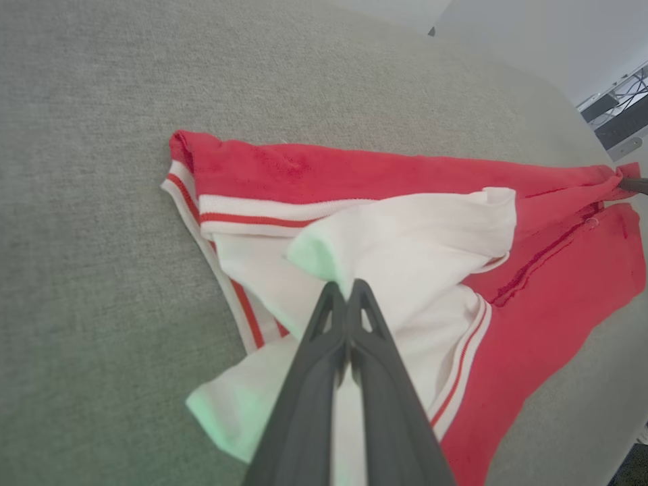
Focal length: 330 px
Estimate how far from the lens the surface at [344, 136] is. It's about 8.6 inches away.
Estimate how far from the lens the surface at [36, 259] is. It's about 5.0 inches away.
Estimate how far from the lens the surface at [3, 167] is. It's about 5.3 inches away.
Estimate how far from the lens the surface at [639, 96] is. It's about 44.0 inches away.
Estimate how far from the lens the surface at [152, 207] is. It's about 5.9 inches away.
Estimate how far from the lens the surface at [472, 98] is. It's about 13.0 inches away.
